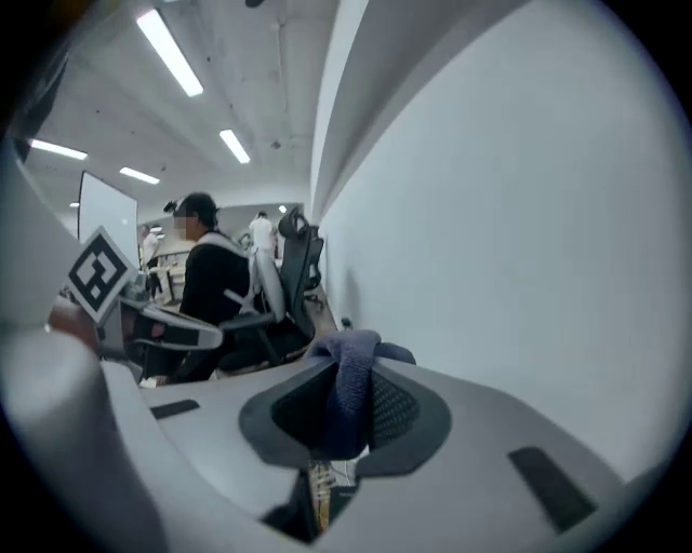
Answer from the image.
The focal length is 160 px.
Q1. Tell me the distance from the camera to pixel (240, 254).
A1. roughly 789 mm

Q2. Tell me how far into the scene the cloth at (348, 373) sits, measured from the camera.
A2. roughly 86 mm

Q3. Out of pixel (343, 324) and pixel (440, 251), which one is the farther away?
A3. pixel (343, 324)

Q4. Give me the range from the camera to pixel (322, 243).
A4. roughly 2363 mm

Q5. how far away is pixel (262, 309) from the camera in this shot
A5. roughly 859 mm

Q6. Find the depth of pixel (412, 129).
A6. roughly 336 mm

Q7. How far is it from the cloth at (348, 373) over to pixel (343, 324)?
A7. roughly 1094 mm

Q8. dist pixel (229, 142) to pixel (412, 129)?
A8. roughly 3502 mm

